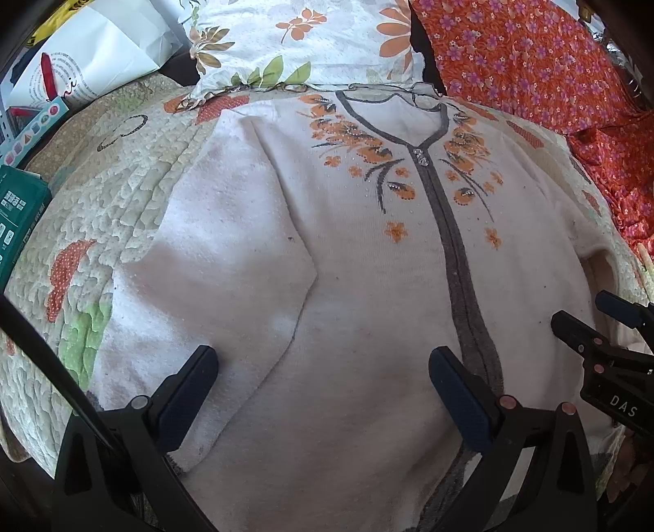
Prompt: Can the camera see the pale cardigan right now?
Response: Yes.

Prompt: Is the spot at (x=120, y=340) more than 10 inches from where the picture was taken?
Response: No.

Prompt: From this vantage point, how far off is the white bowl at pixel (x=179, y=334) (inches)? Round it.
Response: I don't see the white bowl anywhere in the frame.

Prompt: Of the spot at (x=169, y=400) and the spot at (x=161, y=203), which one is farther from the camera?
Response: The spot at (x=161, y=203).

